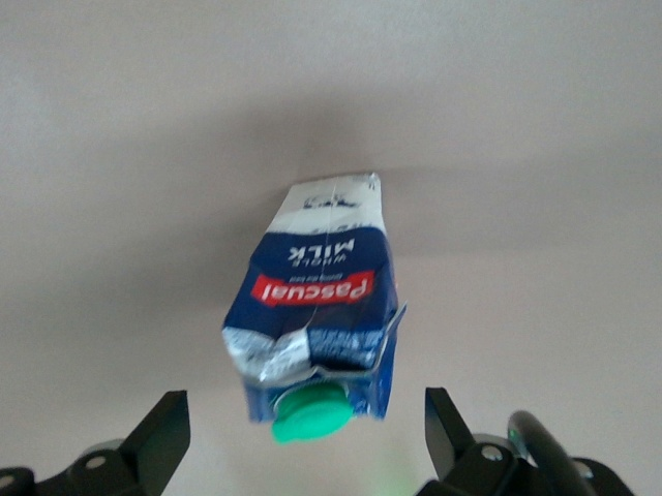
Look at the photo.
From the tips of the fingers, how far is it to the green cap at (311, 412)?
0.7 centimeters
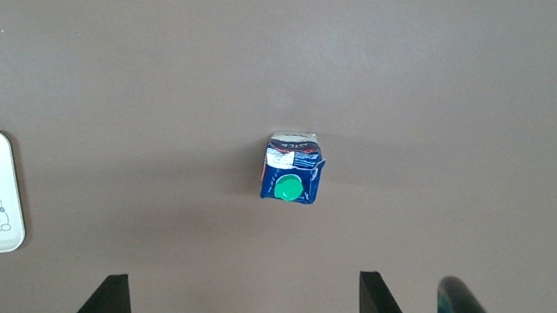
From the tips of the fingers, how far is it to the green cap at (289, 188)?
30.5 centimeters
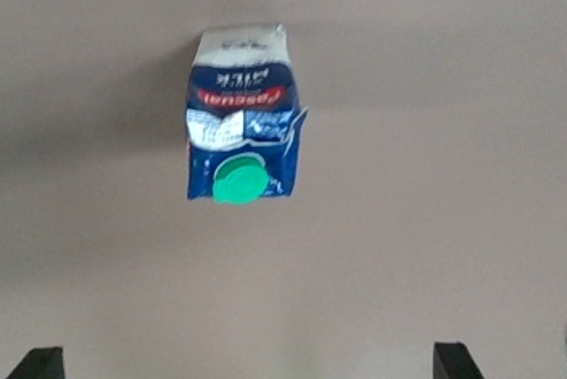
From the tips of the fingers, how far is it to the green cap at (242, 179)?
21.4 centimeters
